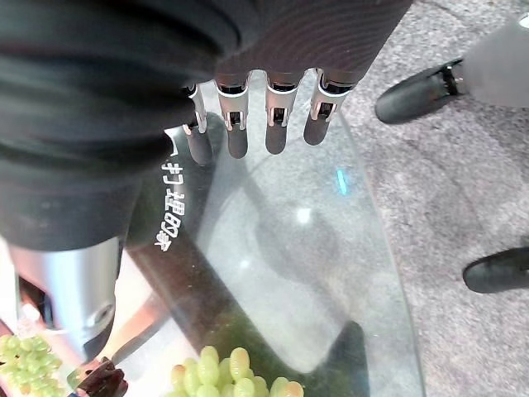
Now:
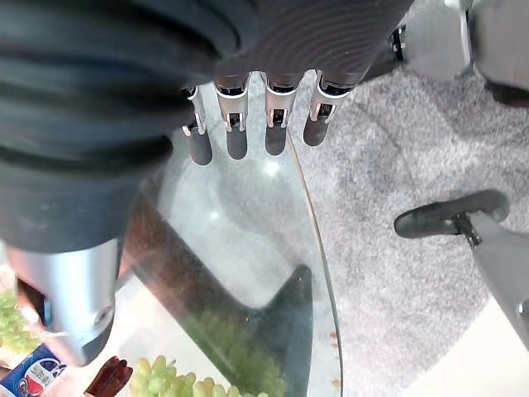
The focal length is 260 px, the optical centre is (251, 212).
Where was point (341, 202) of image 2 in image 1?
[396, 247]
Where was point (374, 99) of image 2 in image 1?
[425, 136]
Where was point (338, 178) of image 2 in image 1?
[390, 220]
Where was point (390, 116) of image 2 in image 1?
[446, 152]
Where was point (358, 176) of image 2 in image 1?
[414, 218]
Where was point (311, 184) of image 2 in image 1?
[358, 227]
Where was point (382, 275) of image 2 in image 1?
[452, 339]
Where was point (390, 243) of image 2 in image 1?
[460, 298]
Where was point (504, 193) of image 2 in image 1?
out of view
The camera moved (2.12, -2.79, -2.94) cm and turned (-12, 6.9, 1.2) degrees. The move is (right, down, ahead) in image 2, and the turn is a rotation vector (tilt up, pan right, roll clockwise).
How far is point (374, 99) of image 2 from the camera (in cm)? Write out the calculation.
In image 1: (425, 136)
Lens distortion: small
Without the rotation = (425, 136) rotated by (12, -6.9, -1.2) degrees = (393, 77)
Shift in y = 77 - 99 = -22 px
Pixels from centre = 77 - 212 = -135 px
Depth = (focal length · move down - pixels from centre · move ahead) / shift = (260 · (-2.79) - (-135) · (-2.94)) / (-22) = (-725.4 - 396.9) / (-22) = -1122.3 / (-22) = 51.0 cm
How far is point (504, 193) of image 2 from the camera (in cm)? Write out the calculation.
In image 1: out of view, so can't triangulate
Estimated depth ≈ 50.7 cm
